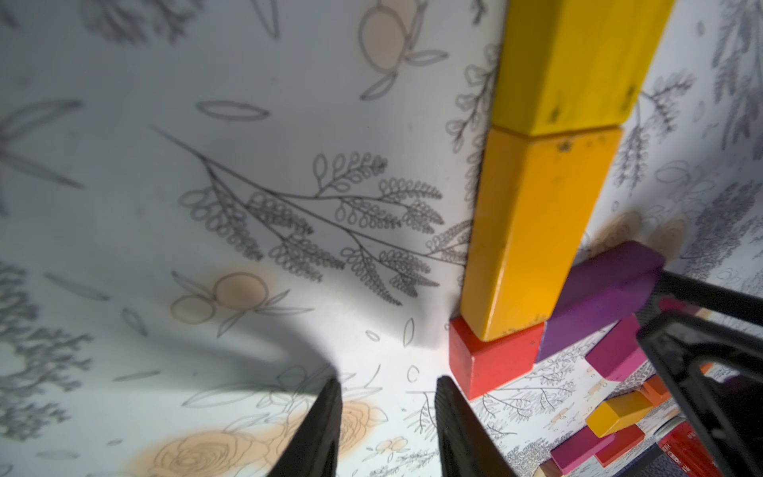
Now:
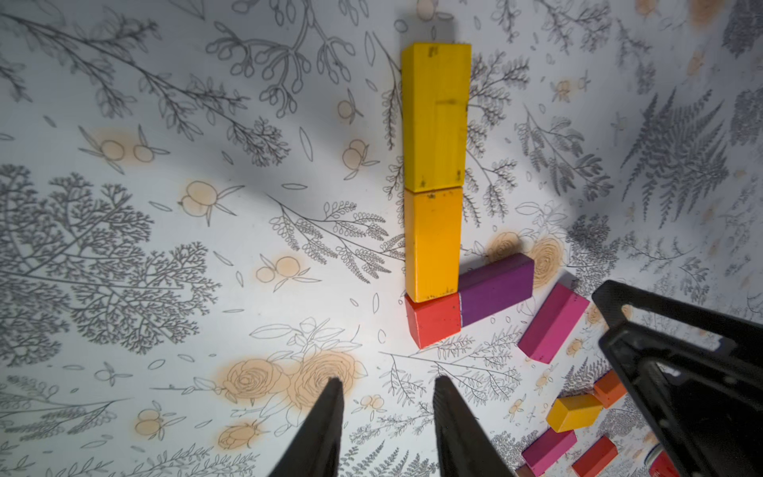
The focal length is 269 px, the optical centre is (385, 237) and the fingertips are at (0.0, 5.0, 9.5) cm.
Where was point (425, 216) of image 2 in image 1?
[539, 191]
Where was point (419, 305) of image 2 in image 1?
[485, 345]
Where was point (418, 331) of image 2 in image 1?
[471, 379]
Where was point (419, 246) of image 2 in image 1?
[514, 250]
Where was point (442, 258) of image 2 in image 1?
[546, 270]
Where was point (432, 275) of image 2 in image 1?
[522, 297]
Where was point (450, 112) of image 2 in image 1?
out of view
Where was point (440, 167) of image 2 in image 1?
[599, 79]
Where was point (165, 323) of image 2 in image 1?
out of view
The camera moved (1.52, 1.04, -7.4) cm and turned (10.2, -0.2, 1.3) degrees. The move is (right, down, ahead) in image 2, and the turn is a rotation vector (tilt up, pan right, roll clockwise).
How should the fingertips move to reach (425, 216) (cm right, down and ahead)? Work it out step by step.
Match in image 1: (539, 191)
Lens distortion: small
Without the rotation = (539, 191) rotated by (-10.2, 0.2, -1.3) degrees = (537, 236)
Shift in x = 537 - 425 = 112 px
Pixels from centre = 537 - 385 = 152 px
Depth = (focal length * move right - pixels from centre * move ahead) / shift = (269 * 1.52 - 152 * (-7.4)) / 112 = (408.88 - (-1124.8)) / 112 = 1533.68 / 112 = 13.7 cm
Right of the camera = (x - centre x) * depth / focal length = (425 - 385) * 13.7 / 269 = 2.0 cm
Down from the camera = (y - centre y) * depth / focal length = (216 - 237) * 13.7 / 269 = -1.1 cm
Offset = (right, down, depth) - fingertips = (2.0, -1.1, 13.7) - (0.0, 5.0, 9.5) = (2.0, -6.1, 4.2) cm
Between the fingers? no
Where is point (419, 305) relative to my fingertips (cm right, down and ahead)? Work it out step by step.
Match in image 1: (485, 345)
Lens distortion: small
Without the rotation = (485, 345) rotated by (-10.2, 0.2, -1.3) degrees = (499, 403)
Shift in y = 403 - 305 = 98 px
Pixels from centre = 403 - 237 = 166 px
Depth = (focal length * move down - pixels from centre * move ahead) / shift = (269 * 1.04 - 166 * (-7.4)) / 98 = (279.76 - (-1228.4)) / 98 = 1508.16 / 98 = 15.4 cm
Right of the camera ~ 1.9 cm
Down from the camera ~ 3.7 cm
Offset = (right, down, depth) - fingertips = (1.9, 3.7, 15.4) - (0.0, 5.0, 9.5) = (1.9, -1.3, 5.9) cm
Between the fingers? no
